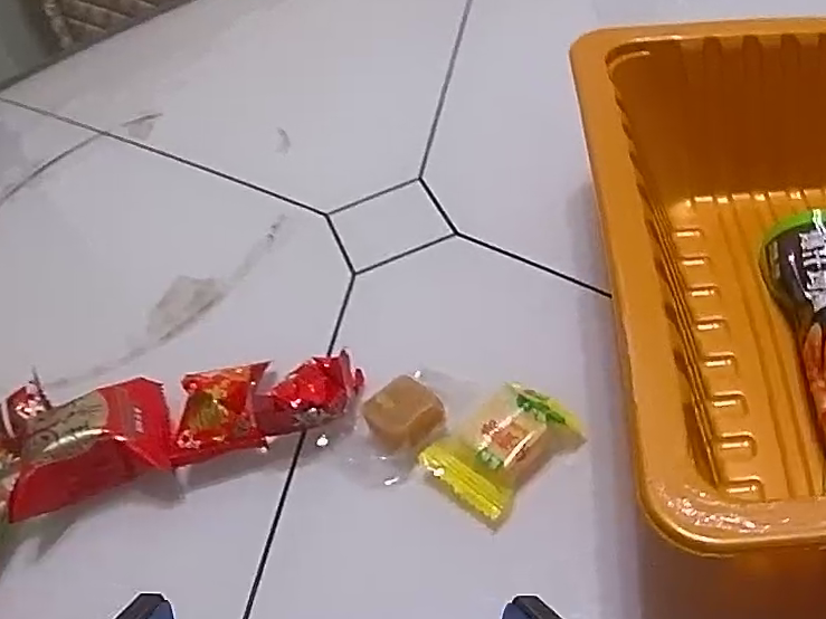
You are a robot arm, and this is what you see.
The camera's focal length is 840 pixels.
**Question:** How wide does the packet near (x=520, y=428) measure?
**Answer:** 26 mm

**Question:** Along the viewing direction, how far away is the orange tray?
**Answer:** 283 mm

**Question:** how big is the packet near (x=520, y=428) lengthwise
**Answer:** 45 mm

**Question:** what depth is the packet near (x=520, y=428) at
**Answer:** 251 mm

